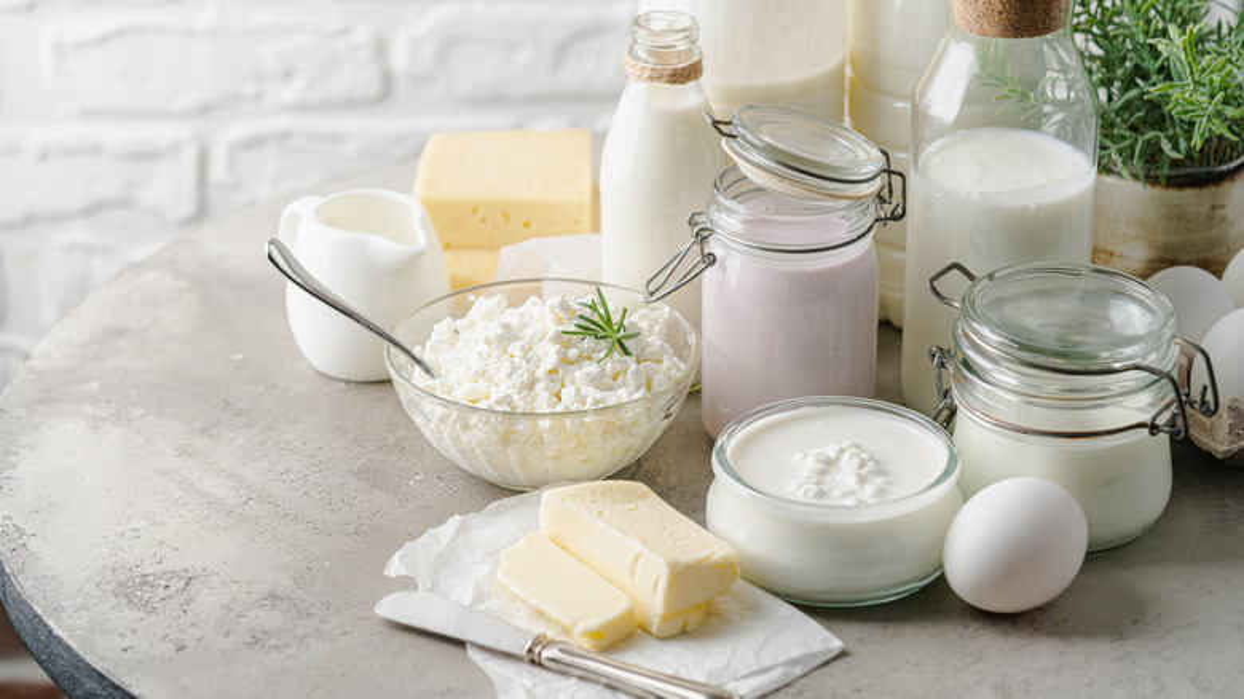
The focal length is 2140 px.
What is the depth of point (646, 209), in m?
1.038
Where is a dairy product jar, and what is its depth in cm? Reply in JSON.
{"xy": [785, 262], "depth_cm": 97.1}
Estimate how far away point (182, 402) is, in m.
1.070
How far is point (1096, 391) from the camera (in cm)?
88.9
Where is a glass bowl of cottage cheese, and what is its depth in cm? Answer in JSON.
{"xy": [544, 379], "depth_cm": 95.9}
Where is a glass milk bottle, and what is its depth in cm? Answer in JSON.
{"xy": [657, 155], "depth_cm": 102.8}
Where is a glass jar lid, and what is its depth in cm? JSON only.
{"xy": [1067, 316], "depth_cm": 91.7}
